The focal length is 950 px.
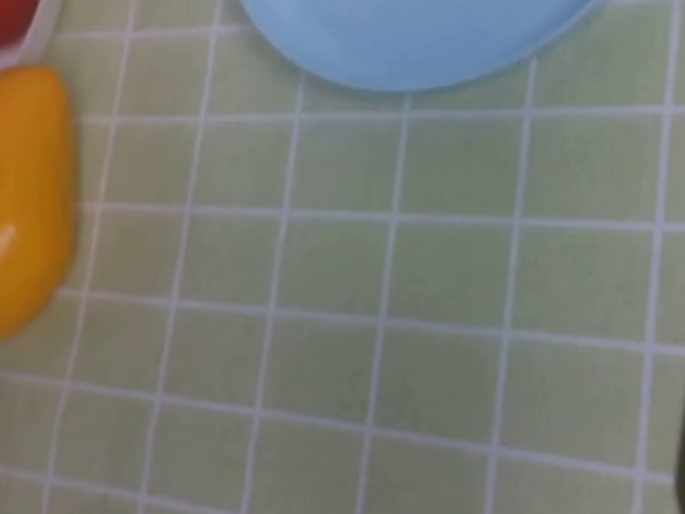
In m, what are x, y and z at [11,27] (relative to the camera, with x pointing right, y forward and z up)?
(-0.150, 0.440, 0.104)

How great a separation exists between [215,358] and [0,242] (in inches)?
3.82

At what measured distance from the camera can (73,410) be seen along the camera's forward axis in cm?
40.1

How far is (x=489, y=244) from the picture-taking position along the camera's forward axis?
1.077 ft

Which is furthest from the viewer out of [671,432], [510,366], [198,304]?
[198,304]

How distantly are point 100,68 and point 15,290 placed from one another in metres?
0.107

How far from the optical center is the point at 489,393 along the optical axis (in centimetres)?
32.0

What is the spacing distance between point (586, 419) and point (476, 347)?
0.044 meters

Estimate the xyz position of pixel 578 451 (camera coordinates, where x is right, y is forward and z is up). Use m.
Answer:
(0.075, 0.303, -0.062)

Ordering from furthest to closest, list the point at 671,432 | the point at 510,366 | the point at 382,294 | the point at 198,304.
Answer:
the point at 198,304
the point at 382,294
the point at 510,366
the point at 671,432

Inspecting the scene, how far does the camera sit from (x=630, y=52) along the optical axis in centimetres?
31.6

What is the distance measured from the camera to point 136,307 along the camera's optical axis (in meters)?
0.395

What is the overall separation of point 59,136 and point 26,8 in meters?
0.070

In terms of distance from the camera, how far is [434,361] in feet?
1.086

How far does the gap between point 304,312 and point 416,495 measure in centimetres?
7.9

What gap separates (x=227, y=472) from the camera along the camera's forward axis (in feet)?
1.189

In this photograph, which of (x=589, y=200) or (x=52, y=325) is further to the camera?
(x=52, y=325)

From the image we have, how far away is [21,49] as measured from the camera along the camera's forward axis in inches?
17.03

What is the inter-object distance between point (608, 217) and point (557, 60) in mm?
59

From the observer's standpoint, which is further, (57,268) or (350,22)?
(57,268)

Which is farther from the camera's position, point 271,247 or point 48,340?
point 48,340

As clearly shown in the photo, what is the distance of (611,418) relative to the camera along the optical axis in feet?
0.983

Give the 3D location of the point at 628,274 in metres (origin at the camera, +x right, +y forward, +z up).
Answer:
(0.092, 0.304, -0.006)
